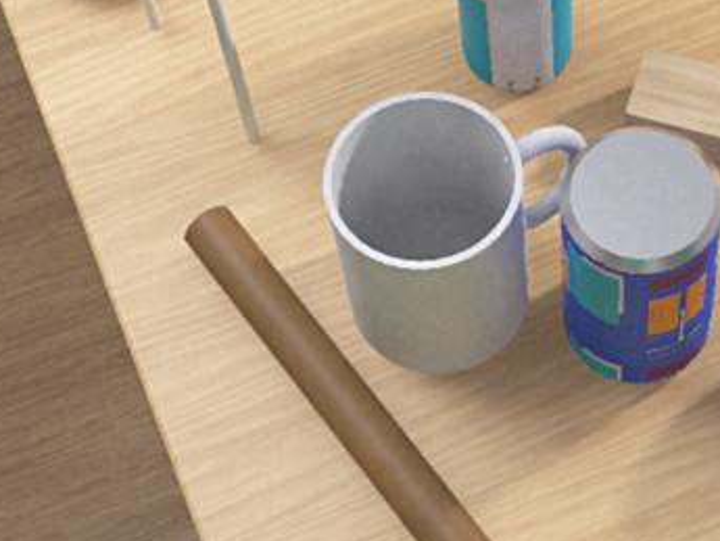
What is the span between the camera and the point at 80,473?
76.13 inches

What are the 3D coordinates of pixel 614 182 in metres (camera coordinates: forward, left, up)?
(0.879, -0.102, 0.035)

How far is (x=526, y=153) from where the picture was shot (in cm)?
92.2

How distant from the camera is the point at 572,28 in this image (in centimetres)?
103.1

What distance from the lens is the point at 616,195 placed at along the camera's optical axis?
2.876 feet

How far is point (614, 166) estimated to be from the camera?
882mm

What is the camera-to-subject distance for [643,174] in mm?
880

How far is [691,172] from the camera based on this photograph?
87.8cm

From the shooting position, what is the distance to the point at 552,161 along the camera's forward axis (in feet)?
3.360

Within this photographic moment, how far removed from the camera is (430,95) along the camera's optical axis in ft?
3.021
